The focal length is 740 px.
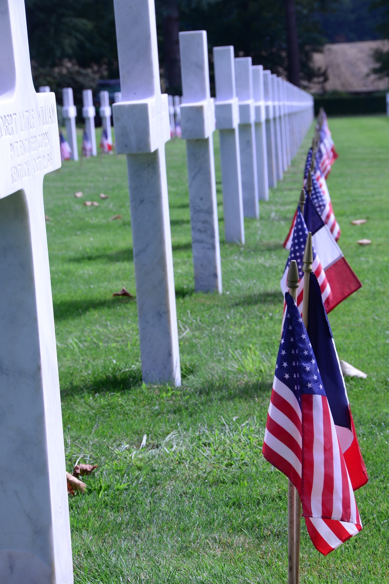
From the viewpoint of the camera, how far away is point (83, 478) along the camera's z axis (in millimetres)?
3045

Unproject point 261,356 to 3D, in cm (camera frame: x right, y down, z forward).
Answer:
(39, 38, 432)

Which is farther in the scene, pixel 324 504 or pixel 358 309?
pixel 358 309

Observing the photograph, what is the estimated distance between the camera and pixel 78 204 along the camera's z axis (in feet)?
37.1

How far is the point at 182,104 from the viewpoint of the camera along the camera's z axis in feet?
18.1

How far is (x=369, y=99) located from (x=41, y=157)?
60601 millimetres

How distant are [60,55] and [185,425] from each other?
4291cm

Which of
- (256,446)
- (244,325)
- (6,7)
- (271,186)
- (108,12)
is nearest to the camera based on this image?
(6,7)

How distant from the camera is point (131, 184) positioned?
3873 mm

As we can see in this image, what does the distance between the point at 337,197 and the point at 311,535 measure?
390 inches

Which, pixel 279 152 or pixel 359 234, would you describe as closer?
pixel 359 234

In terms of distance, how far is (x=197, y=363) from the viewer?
4.29 m

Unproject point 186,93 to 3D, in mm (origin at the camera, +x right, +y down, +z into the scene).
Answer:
(-62, -1484, 5496)

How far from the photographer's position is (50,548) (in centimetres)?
212

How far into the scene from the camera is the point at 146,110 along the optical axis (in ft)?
12.0

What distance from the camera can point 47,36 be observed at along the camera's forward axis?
141 feet

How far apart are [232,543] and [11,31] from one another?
1809 millimetres

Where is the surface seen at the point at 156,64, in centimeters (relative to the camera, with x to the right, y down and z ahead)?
(-20, -118, 382)

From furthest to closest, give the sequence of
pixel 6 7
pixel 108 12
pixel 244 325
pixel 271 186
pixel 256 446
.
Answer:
pixel 108 12 > pixel 271 186 > pixel 244 325 > pixel 256 446 > pixel 6 7

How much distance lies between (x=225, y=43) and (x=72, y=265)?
51.4 metres

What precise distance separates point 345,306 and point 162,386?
2015 millimetres

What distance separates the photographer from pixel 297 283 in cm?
206
